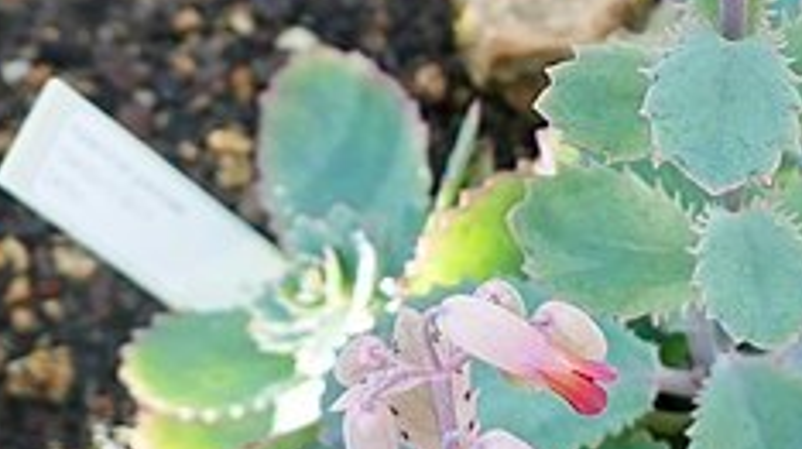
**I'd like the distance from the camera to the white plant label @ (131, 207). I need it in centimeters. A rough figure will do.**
58

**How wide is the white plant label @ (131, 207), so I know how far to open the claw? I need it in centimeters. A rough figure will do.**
2

